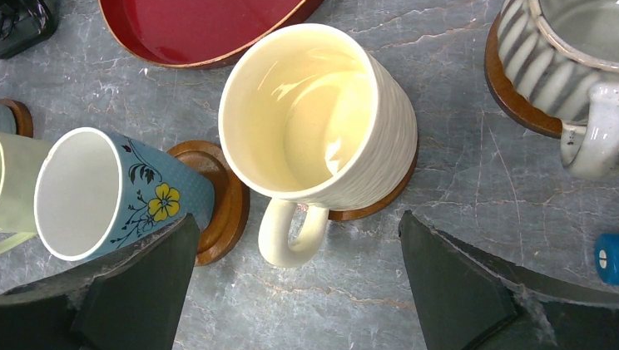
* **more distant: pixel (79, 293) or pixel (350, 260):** pixel (350, 260)
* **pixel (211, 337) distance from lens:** 29.2 cm
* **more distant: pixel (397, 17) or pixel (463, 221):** pixel (397, 17)
